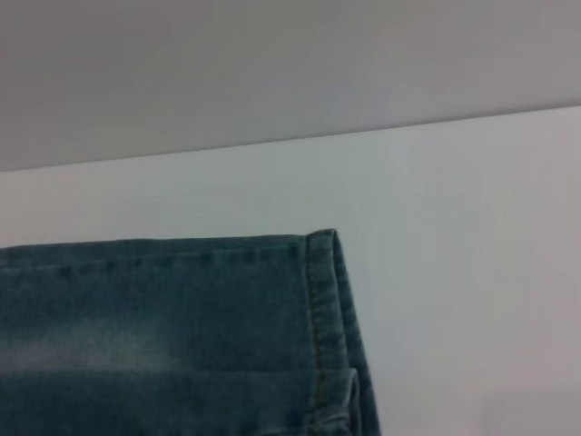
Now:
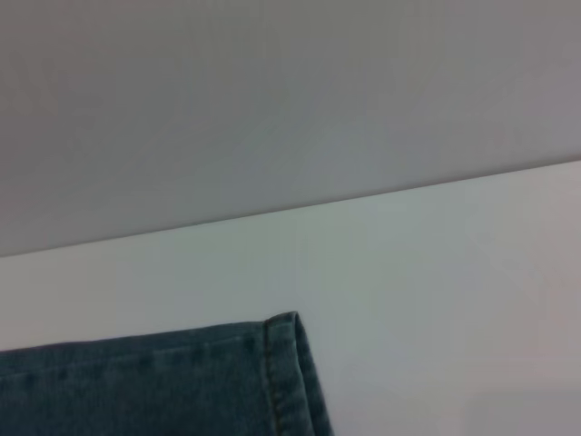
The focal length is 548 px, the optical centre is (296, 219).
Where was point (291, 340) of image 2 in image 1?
[329, 250]
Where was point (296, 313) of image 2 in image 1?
[335, 230]
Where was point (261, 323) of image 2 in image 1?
[304, 236]
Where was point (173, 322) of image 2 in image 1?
[230, 230]
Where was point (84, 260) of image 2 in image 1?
[155, 176]
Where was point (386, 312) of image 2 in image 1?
[411, 236]
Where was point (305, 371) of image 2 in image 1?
[338, 275]
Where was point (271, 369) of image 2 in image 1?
[310, 271]
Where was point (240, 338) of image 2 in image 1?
[285, 246]
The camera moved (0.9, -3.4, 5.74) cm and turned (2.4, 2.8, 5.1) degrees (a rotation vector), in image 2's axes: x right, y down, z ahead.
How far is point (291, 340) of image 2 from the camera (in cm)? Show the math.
In image 1: (329, 250)
Lens distortion: small
Corrected for the turn = (329, 250) rotated by (-2.4, -2.8, -5.1) degrees = (306, 271)
Parallax in y = 271 - 340 = -69 px
Pixels from centre = 271 - 219 = 52 px
Depth = (focal length * move down - pixels from centre * move ahead) / parallax = (548 * (-3.4) - 52 * 5.74) / (-69) = (-1863.2 - 298.48) / (-69) = -2161.68 / (-69) = 31.3 cm
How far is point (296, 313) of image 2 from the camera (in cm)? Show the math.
In image 1: (335, 230)
Lens distortion: small
Corrected for the turn = (335, 230) rotated by (-2.4, -2.8, -5.1) degrees = (310, 251)
Parallax in y = 251 - 313 = -62 px
Pixels from centre = 251 - 219 = 32 px
Depth = (focal length * move down - pixels from centre * move ahead) / parallax = (548 * (-3.4) - 32 * 5.74) / (-62) = (-1863.2 - 183.68) / (-62) = -2046.88 / (-62) = 33.0 cm
